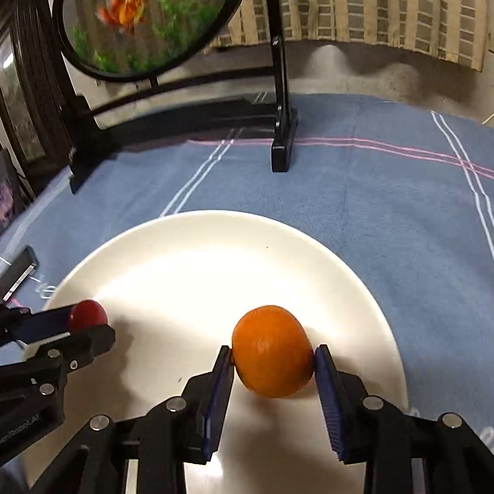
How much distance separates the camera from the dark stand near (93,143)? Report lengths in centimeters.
Looks like 33.3 cm.
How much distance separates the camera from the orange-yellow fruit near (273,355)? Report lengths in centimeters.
Looks like 10.6 cm.
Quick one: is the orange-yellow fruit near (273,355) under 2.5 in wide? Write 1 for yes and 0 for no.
1
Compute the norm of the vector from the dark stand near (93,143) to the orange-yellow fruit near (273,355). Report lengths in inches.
It's about 18.4 in.
